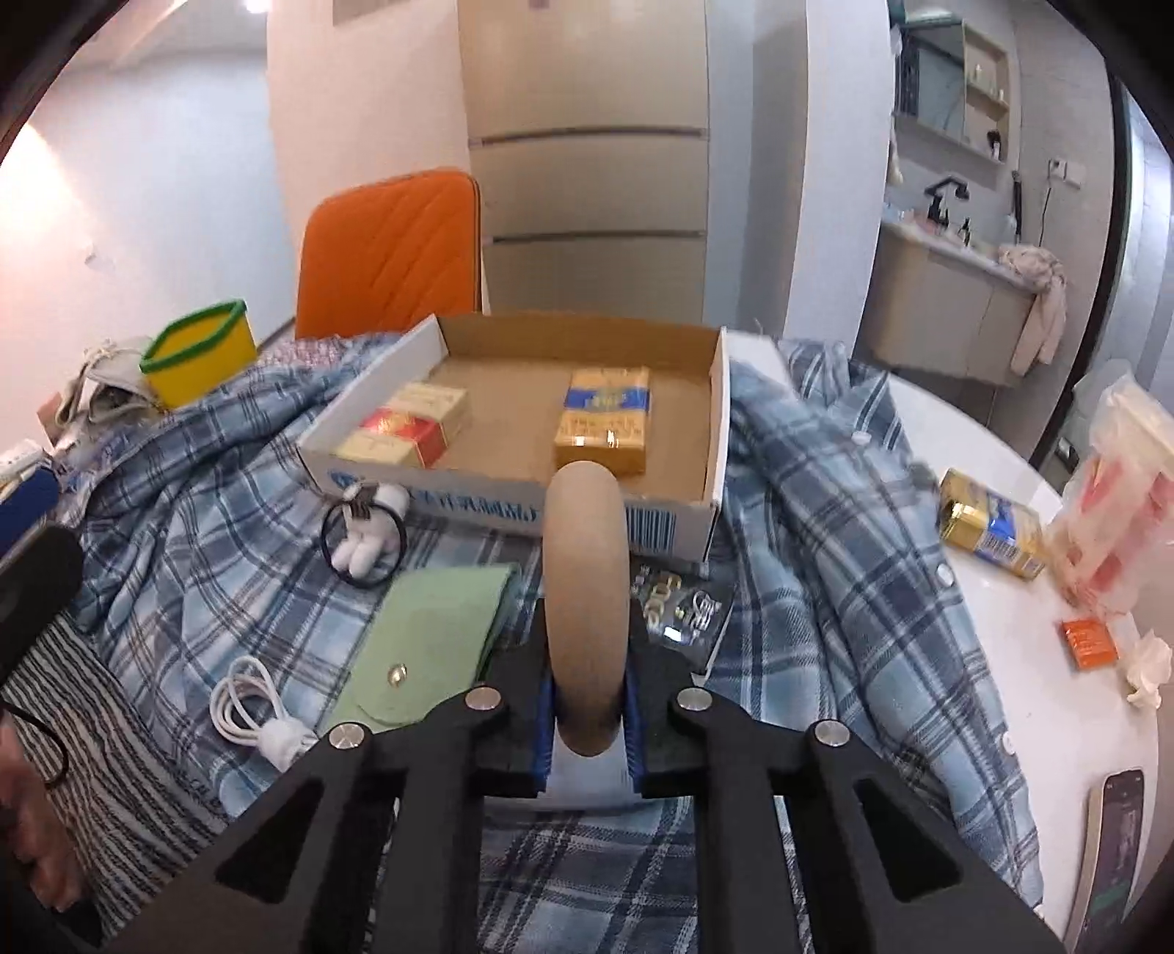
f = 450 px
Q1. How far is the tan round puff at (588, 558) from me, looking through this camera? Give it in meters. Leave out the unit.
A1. 0.089

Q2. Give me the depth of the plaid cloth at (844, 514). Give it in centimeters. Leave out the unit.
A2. 18.8

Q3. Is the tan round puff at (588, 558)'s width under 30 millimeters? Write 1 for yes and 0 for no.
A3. 1

